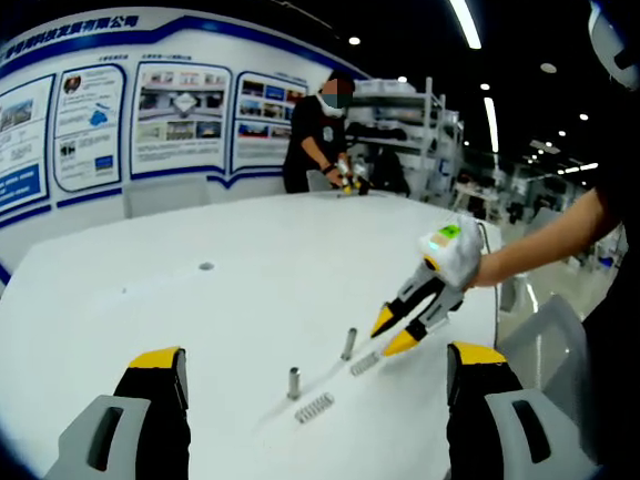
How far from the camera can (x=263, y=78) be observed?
2.043m

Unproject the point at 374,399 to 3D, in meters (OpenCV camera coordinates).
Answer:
(0.072, 0.208, 0.249)

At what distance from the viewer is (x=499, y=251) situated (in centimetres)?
26.5

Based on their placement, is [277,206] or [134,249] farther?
[277,206]

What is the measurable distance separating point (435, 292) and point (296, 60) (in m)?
2.981

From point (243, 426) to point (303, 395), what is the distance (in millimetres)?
88

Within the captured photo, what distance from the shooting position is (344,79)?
127.6 centimetres

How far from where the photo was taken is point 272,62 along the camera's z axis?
2.025 metres

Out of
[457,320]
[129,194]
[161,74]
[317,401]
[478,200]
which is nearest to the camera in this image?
[317,401]

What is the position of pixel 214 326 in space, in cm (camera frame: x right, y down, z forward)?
(-17.4, 14.4, 34.3)

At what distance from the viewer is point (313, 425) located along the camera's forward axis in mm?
211

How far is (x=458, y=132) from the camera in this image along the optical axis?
2959 mm

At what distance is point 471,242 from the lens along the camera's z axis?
22.1cm

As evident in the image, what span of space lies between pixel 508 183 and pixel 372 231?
4.875 meters

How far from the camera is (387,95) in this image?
211.5 centimetres

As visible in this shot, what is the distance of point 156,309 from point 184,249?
0.267 meters

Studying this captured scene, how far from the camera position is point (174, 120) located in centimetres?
159.1

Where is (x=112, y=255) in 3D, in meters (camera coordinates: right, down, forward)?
(-0.594, 0.045, 0.478)

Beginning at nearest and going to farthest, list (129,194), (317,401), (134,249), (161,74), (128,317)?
1. (317,401)
2. (128,317)
3. (134,249)
4. (129,194)
5. (161,74)

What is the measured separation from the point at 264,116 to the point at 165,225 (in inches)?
78.23

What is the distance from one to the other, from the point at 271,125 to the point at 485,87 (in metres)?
3.641

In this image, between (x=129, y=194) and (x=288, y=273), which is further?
(x=129, y=194)

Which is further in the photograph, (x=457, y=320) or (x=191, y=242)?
(x=191, y=242)
